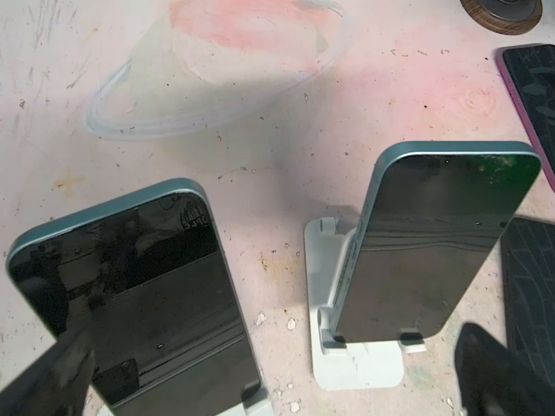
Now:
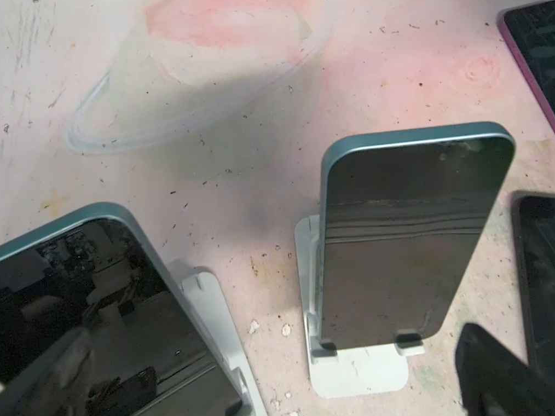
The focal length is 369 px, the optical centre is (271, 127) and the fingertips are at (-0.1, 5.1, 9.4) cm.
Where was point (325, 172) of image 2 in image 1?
[379, 172]
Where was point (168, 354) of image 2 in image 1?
[192, 327]
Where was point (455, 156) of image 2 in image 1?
[491, 168]
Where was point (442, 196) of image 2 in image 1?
[468, 207]
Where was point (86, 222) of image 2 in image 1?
[167, 195]
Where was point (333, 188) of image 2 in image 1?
[383, 186]
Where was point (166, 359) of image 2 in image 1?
[189, 332]
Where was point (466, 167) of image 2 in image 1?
[498, 180]
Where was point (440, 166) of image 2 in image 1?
[476, 176]
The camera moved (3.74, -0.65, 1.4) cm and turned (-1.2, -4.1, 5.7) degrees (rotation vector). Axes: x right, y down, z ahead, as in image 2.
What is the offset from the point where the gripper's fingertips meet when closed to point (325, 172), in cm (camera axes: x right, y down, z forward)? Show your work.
In image 1: (379, 172)
Lens distortion: small
Without the rotation = (379, 172) rotated by (1.2, 4.1, -5.7) degrees = (412, 153)
Shift in x = 412 - 325 = 87 px
Pixels from centre = 412 - 271 = 141 px
Depth = (focal length * move right - pixels from centre * move ahead) / shift = (369 * 3.74 - 141 * 1.4) / 87 = (1380.06 - 197.4) / 87 = 1182.66 / 87 = 13.6 cm
Right of the camera ≈ 2.0 cm
Down from the camera ≈ 1.5 cm
From the fingertips = (right, down, depth) - fingertips = (2.0, 1.5, 13.6) - (-0.1, 5.1, 9.4) = (2.1, -3.6, 4.2) cm
Would the fingertips close on that exact spot? no
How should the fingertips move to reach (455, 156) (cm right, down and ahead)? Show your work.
In image 1: (491, 168)
Lens distortion: small
Without the rotation = (491, 168) rotated by (1.2, 4.1, -5.7) degrees = (531, 138)
Shift in x = 531 - 455 = 76 px
Pixels from centre = 531 - 271 = 260 px
Depth = (focal length * move right - pixels from centre * move ahead) / shift = (369 * 3.74 - 260 * 1.4) / 76 = (1380.06 - 364) / 76 = 1016.06 / 76 = 13.4 cm
Right of the camera = (x - centre x) * depth / focal length = (455 - 271) * 13.4 / 369 = 6.7 cm
Down from the camera = (y - centre y) * depth / focal length = (156 - 127) * 13.4 / 369 = 1.1 cm
From the fingertips = (right, down, depth) - fingertips = (6.7, 1.1, 13.4) - (-0.1, 5.1, 9.4) = (6.8, -4.0, 4.0) cm
Would the fingertips close on that exact spot? no
